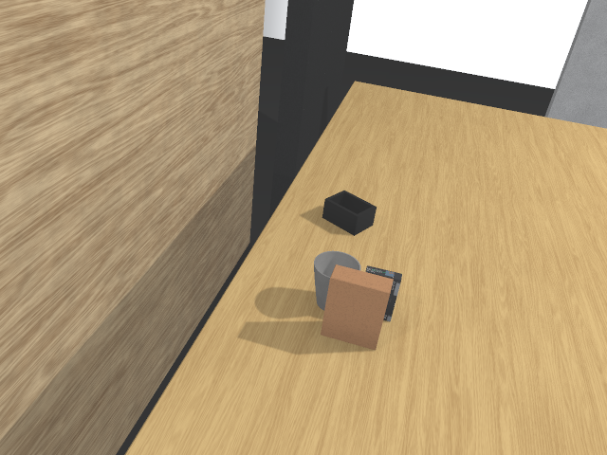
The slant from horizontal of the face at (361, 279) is 0 degrees.
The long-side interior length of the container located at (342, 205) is 2.5 inches.
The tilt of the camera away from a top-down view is 57 degrees.
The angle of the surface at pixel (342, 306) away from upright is 0 degrees.
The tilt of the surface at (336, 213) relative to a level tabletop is 90 degrees.
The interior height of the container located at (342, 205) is 1.3 inches.
